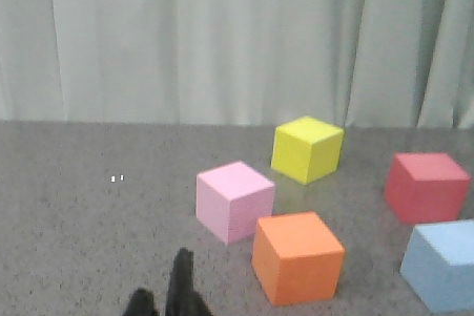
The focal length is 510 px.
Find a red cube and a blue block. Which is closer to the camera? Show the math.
Red cube: at (427, 186), depth ~ 55.4 cm
Blue block: at (455, 265), depth ~ 43.6 cm
Comparison: 43.6 < 55.4
Closer: blue block
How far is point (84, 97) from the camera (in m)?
0.807
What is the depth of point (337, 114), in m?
0.804
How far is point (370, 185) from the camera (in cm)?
65.6
